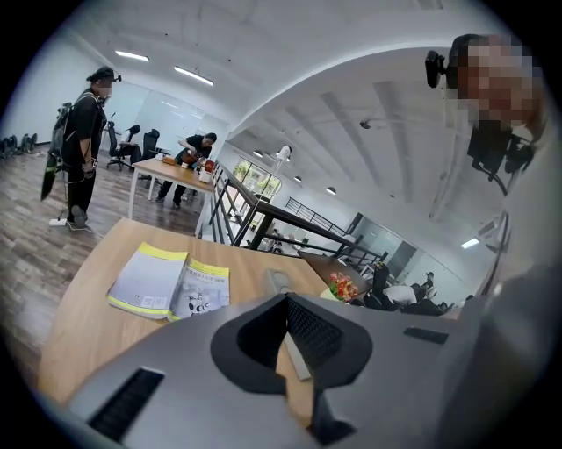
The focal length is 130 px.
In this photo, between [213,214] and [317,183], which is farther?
[317,183]

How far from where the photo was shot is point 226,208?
1700 millimetres

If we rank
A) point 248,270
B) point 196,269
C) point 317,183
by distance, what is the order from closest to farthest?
1. point 196,269
2. point 248,270
3. point 317,183

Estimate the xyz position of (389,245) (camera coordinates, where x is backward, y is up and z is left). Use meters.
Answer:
(-4.519, -0.762, -4.291)

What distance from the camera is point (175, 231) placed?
5.066ft

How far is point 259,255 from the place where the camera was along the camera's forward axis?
0.79m

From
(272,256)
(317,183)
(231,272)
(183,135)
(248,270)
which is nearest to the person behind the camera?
(231,272)

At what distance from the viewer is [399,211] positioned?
4.18m

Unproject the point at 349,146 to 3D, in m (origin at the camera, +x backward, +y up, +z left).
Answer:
(-3.356, 2.429, -1.983)

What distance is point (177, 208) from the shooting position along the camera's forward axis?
6.766 feet

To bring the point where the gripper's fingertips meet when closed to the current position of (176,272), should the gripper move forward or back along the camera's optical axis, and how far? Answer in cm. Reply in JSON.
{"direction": "forward", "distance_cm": 23.0}

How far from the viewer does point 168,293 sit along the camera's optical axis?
26.8 cm

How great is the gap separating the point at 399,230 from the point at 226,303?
19.931 ft

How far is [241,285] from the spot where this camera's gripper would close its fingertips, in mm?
472

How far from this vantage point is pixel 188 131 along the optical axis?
3170 millimetres

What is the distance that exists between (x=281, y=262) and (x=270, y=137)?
6072mm

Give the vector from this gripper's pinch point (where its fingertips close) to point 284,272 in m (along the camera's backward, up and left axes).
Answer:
(-0.536, -0.173, 0.000)

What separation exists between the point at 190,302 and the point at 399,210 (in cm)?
619.3

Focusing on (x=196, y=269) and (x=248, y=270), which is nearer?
(x=196, y=269)

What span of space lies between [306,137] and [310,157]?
4.397 feet

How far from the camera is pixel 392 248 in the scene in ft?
14.51

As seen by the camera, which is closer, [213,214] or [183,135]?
[213,214]

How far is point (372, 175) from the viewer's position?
3.98 metres

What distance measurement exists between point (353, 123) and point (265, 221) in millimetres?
3390

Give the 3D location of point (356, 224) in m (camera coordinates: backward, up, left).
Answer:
(-5.663, 0.146, -3.388)

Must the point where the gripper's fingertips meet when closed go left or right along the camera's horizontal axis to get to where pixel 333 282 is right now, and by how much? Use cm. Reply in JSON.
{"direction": "right", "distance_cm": 26.0}

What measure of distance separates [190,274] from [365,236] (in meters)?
6.33
